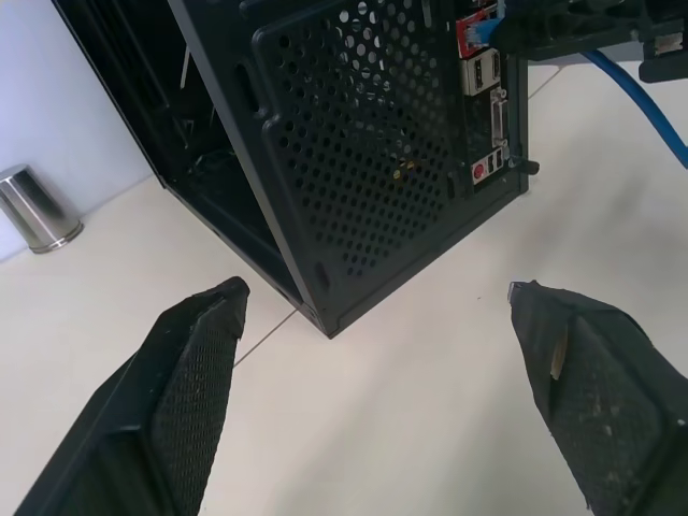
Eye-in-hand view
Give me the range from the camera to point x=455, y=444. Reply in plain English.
Its depth is about 189 mm.

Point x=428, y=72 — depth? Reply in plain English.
228 mm or so.

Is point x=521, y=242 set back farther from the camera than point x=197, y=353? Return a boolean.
true

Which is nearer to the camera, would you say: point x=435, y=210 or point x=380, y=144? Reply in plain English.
Point x=380, y=144 is closer.

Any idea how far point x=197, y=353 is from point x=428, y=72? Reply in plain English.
Somewhere around 208 mm.

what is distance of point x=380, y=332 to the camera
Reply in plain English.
Close to 259 mm.

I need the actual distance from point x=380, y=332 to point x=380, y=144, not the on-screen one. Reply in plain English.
It comes to 111 mm.

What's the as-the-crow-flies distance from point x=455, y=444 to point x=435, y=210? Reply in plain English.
About 143 mm, straight-line.

